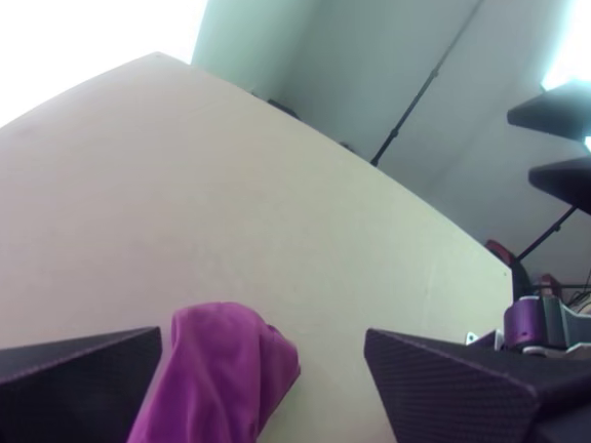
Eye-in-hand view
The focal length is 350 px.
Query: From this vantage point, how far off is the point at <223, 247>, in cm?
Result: Looks like 34.8 cm.
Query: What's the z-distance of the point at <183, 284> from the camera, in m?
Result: The depth is 0.305 m.
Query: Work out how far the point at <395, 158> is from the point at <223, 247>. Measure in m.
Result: About 1.574 m apart.
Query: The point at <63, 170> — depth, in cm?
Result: Roughly 32.6 cm.
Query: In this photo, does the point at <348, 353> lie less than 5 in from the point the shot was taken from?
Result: Nope.
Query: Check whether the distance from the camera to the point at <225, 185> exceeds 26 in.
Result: Nope.
